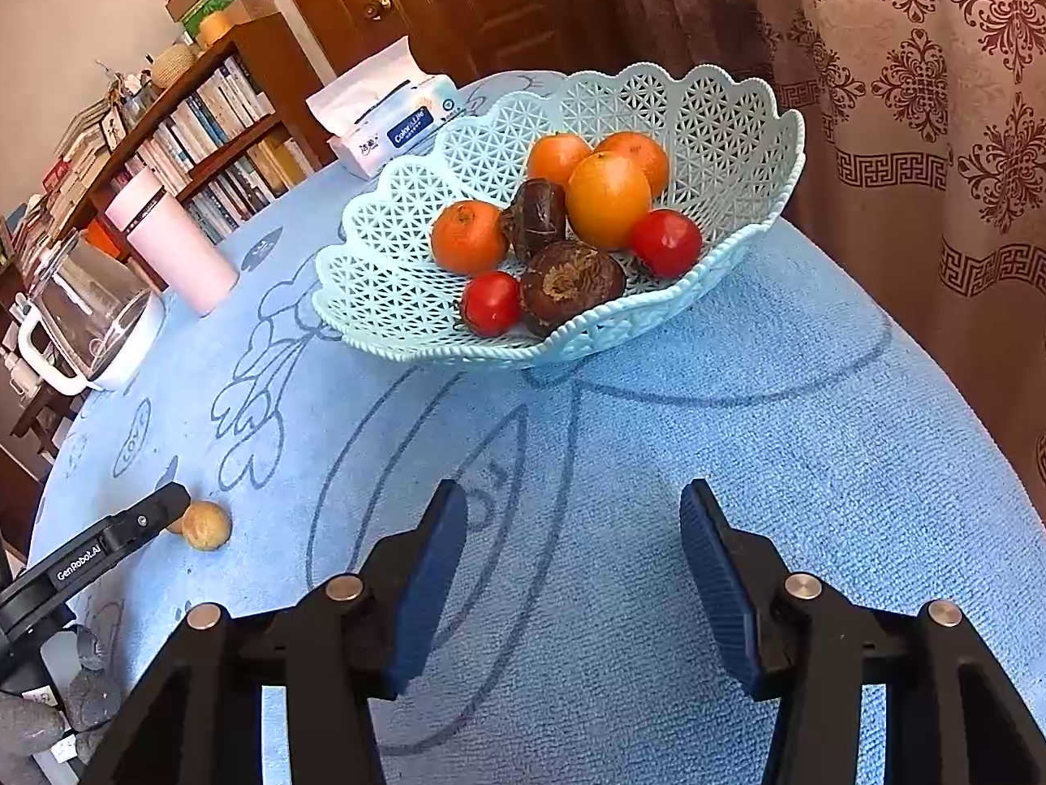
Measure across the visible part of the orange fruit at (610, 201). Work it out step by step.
Actual span ≈ 3.4 cm
Opposite edges: (569, 177), (639, 219)
Span in pixels = √((639 - 569)² + (219 - 177)²) = 82 px
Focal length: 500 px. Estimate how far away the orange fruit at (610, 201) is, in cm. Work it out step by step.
Distance = focal length · actual span / span in pixels = 500 · 3.4 / 82 = 20.7 cm
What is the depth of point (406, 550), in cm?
8.8
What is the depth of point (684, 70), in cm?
80.1
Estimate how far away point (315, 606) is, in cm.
6.9
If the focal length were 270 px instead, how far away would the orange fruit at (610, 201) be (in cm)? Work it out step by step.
Distance = focal length · actual span / span in pixels = 270 · 3.4 / 82 = 11.2 cm
